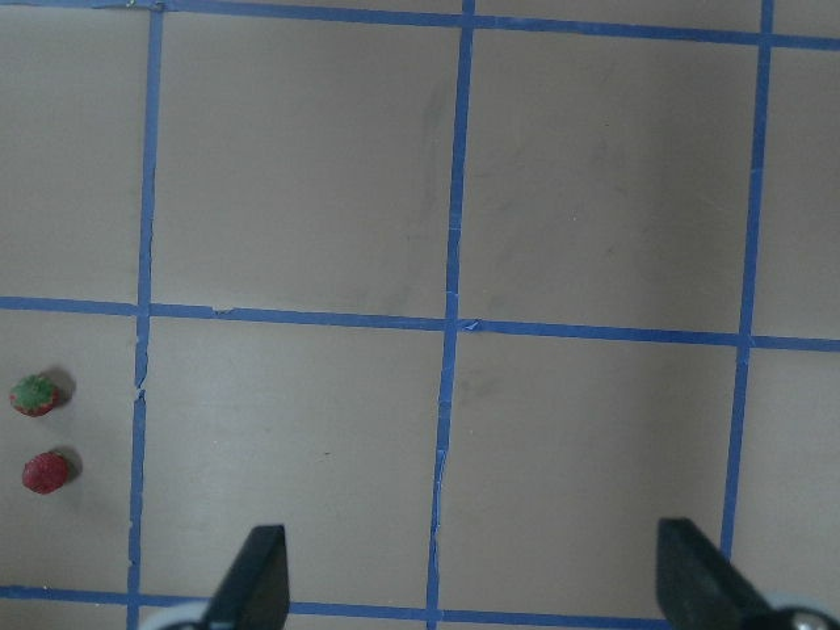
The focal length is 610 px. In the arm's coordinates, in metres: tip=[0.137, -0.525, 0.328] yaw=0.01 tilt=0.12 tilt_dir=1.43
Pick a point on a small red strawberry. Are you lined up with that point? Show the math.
Small red strawberry: pixel (33, 397)
Where the gripper would land: (434, 394)
Offset right in the image: about -0.303 m
Offset up in the image: about 0.009 m
Image right, in the arm's axes = (cos(yaw), sin(yaw)) = (cos(0.01), sin(0.01)) = (1.000, 0.010)
Image up, in the arm's axes = (-sin(yaw), cos(yaw)) = (-0.010, 1.000)
Move = offset right * image right + offset up * image up = -0.303 * (1.000, 0.010) + 0.009 * (-0.010, 1.000) = (-0.303, 0.006) m
Target = tip + move = (0.137, -0.525) + (-0.303, 0.006) = (-0.166, -0.519) m
Length of the move = sqrt((-0.303)^2 + 0.006^2) = 0.303 m
Lined up (within 0.02 m)? 0.303 >= 0.02, so no
